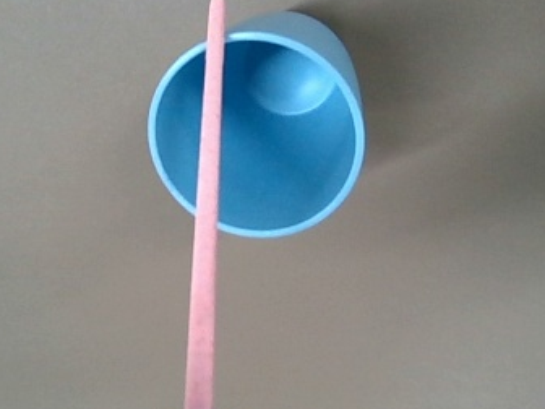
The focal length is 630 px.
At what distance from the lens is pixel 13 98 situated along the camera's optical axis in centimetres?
34.7

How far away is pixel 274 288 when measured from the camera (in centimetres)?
37.8

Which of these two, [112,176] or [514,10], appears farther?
[112,176]

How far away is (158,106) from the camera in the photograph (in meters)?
0.225

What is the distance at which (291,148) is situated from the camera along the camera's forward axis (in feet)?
0.984

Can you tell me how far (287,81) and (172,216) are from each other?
107mm

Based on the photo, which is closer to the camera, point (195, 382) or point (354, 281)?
point (195, 382)

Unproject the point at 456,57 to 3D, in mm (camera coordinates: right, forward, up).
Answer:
(87, 305, 70)

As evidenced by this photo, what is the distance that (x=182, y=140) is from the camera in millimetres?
249

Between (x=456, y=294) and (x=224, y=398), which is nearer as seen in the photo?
(x=456, y=294)

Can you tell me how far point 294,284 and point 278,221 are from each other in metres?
0.137

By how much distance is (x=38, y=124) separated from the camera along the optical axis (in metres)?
0.352

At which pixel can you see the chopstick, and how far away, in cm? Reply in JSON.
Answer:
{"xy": [201, 258], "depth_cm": 17.6}

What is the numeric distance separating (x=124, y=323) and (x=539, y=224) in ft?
0.848

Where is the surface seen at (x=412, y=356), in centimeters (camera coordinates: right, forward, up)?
(8.6, 38.6, -9.3)

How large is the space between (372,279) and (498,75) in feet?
0.430

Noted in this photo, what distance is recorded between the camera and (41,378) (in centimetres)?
44.4

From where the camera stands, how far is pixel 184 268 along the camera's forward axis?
382 mm
